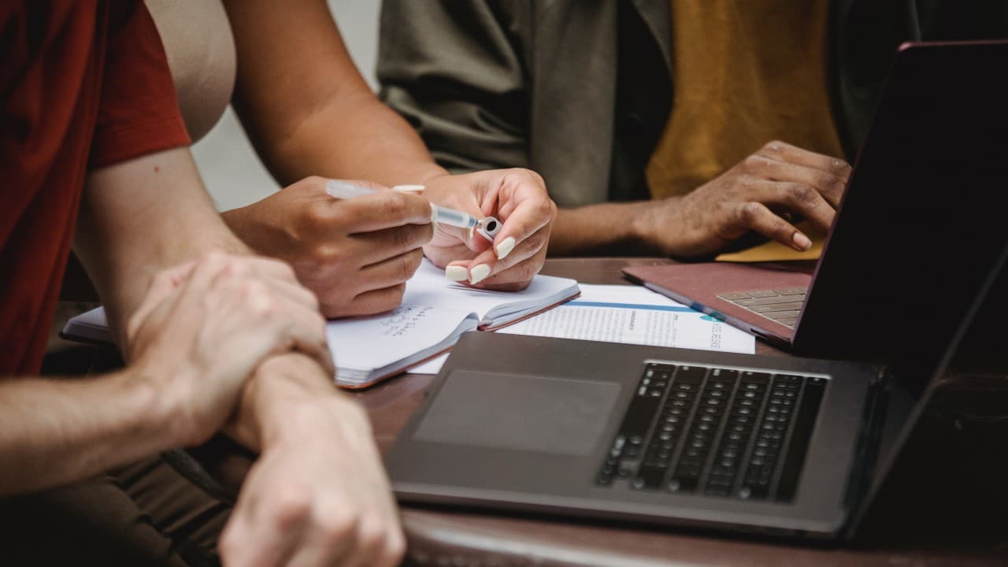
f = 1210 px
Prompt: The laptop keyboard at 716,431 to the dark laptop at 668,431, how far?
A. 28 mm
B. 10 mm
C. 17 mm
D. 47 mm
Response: A

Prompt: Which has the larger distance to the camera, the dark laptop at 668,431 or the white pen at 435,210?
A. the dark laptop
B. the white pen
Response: B

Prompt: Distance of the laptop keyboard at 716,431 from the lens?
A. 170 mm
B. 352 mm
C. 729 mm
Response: C

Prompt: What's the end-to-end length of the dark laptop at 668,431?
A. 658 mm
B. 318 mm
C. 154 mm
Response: B

